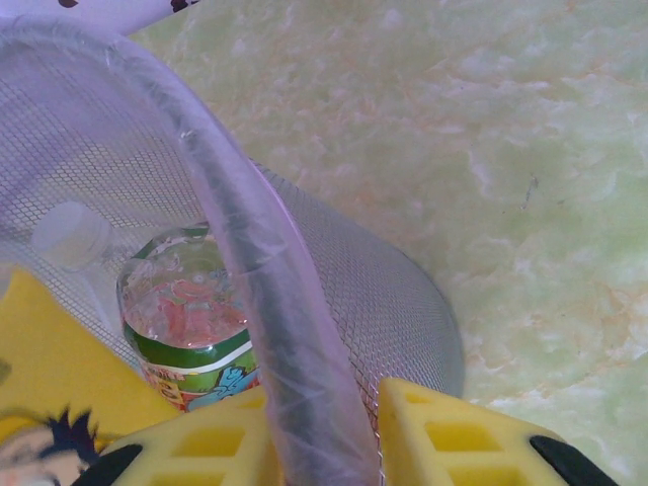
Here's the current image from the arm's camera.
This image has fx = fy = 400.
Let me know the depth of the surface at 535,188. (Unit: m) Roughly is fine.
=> 0.30 meters
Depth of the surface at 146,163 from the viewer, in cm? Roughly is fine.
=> 17 centimeters
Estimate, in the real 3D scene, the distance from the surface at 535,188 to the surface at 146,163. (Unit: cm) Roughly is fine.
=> 27 centimeters
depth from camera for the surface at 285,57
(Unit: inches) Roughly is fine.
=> 17 inches
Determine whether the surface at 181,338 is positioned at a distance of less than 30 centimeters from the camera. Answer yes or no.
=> Yes
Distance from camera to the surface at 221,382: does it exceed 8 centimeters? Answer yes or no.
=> Yes
